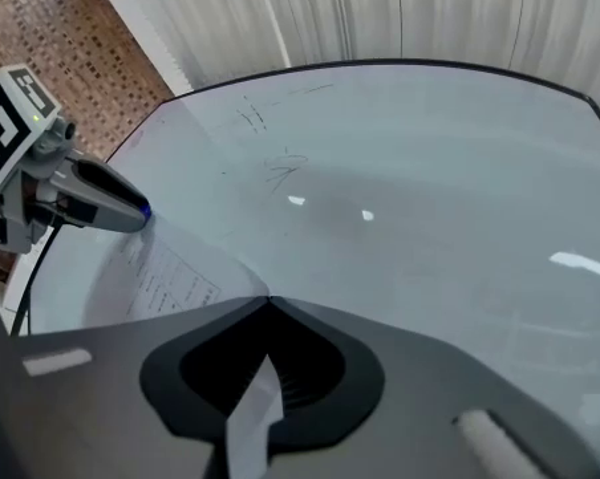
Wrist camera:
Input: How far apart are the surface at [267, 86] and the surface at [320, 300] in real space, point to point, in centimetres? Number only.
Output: 35.5
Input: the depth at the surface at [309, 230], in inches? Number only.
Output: 6.2
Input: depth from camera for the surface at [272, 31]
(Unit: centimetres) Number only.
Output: 86.6
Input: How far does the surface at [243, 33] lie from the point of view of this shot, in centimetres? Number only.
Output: 91.4
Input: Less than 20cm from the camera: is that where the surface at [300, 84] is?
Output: Nope
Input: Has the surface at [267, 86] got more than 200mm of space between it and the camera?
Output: Yep
